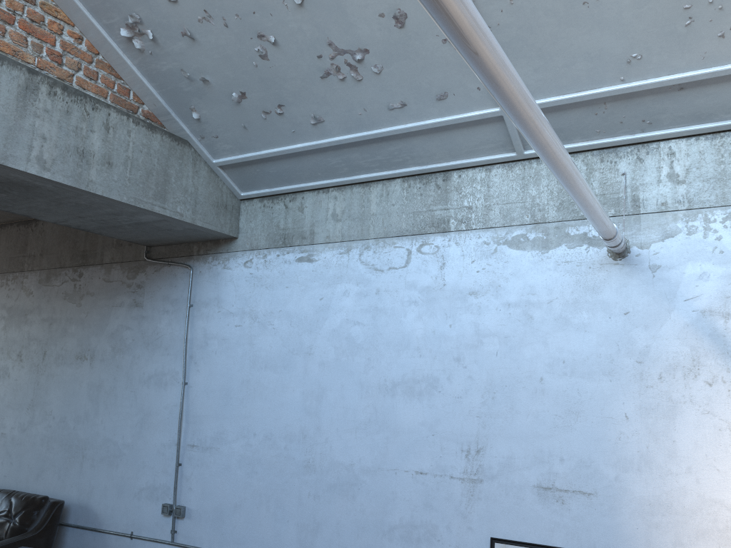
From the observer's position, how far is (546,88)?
393cm

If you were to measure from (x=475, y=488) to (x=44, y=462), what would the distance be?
14.9 ft

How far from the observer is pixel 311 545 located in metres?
4.80

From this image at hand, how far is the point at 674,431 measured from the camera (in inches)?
148

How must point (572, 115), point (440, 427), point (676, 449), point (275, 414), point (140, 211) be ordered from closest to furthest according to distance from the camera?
point (676, 449) → point (572, 115) → point (440, 427) → point (140, 211) → point (275, 414)

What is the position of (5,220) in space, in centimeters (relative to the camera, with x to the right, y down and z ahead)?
(-413, -61, 725)

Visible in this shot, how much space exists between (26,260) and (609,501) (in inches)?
250

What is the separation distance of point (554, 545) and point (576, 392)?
97 cm

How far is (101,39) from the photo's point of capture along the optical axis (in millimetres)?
4430

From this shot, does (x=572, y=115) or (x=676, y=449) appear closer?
(x=676, y=449)

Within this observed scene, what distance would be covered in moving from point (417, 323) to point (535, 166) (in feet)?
4.56

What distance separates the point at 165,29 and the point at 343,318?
2418 mm

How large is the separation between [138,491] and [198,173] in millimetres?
2922

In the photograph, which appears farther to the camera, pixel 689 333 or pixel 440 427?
pixel 440 427

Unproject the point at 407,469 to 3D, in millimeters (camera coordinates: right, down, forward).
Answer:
(303, 1399, 4521)

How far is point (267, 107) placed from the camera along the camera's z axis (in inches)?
183

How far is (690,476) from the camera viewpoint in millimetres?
3677

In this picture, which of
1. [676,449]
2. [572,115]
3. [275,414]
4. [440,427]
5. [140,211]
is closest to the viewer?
[676,449]

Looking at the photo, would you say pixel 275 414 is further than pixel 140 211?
Yes

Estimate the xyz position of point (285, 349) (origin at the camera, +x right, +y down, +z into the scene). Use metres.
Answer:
(-0.66, 0.62, 5.19)

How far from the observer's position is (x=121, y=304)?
6.21 meters

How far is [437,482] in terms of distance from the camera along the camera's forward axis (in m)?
4.40

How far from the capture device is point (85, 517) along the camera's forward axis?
6.00 metres
